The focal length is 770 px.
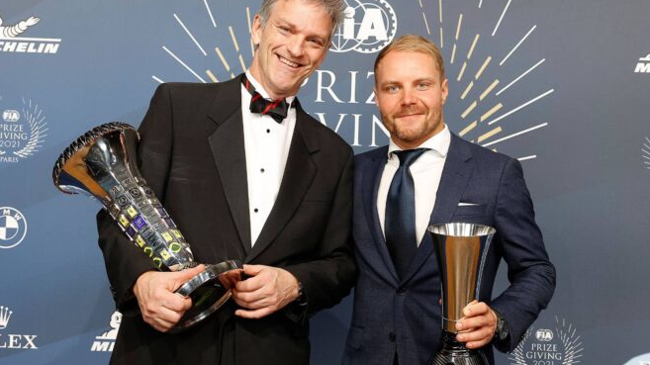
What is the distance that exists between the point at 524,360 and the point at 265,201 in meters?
1.77

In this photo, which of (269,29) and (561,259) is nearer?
(269,29)

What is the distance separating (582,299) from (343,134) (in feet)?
4.45

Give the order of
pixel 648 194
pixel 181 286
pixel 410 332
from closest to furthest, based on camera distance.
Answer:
1. pixel 181 286
2. pixel 410 332
3. pixel 648 194

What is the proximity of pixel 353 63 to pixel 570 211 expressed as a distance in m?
1.23

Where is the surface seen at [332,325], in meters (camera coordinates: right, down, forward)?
(0.04, 0.69, 3.70)

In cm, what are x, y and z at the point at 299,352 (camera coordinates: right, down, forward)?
(-8, 55, 249)

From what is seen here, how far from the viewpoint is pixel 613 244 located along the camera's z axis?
11.7 feet

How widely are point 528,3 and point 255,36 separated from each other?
152cm

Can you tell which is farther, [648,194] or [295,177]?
[648,194]

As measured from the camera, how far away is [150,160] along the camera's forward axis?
7.93 feet

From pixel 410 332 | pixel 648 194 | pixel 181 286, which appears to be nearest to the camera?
pixel 181 286

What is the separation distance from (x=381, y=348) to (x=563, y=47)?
186 cm

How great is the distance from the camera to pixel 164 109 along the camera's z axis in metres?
2.49

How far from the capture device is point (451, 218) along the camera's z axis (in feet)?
8.25

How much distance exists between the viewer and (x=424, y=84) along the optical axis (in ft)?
8.81

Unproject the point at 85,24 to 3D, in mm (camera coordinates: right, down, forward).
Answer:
(-1147, -758, 3695)

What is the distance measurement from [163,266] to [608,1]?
251cm

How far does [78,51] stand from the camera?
369cm

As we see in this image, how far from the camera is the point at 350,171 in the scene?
273 centimetres

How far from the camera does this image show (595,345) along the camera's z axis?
357 centimetres

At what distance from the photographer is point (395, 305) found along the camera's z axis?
8.19 feet

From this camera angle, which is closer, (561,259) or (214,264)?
(214,264)
